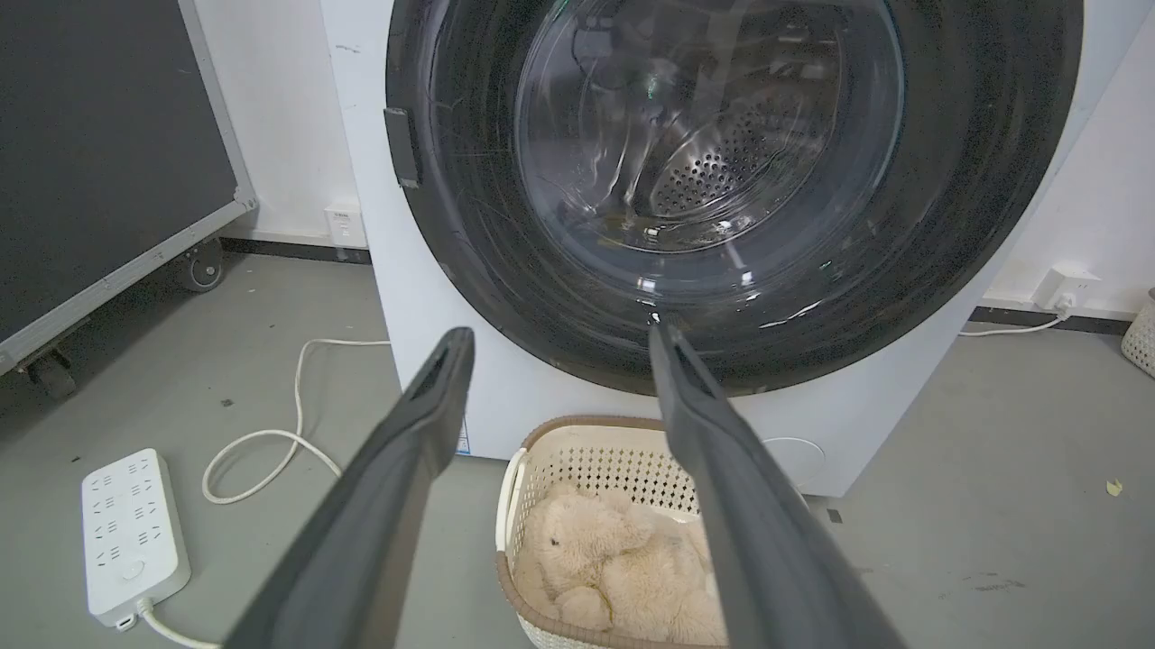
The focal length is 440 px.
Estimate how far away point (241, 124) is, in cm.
95.6
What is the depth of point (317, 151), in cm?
97.7
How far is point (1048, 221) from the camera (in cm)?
87.9
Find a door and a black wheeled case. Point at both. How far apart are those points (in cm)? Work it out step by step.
Door: pixel (504, 252), depth ≈ 40.6 cm
Black wheeled case: pixel (109, 162), depth ≈ 71.6 cm
Gap in the image plane ≈ 76.5 cm
Depth gap = 71.6 - 40.6 = 31.0 cm
Distance = sqrt(gap in the image plane^2 + depth gap^2) = sqrt(76.5^2 + 31.0^2) = 82.5 cm
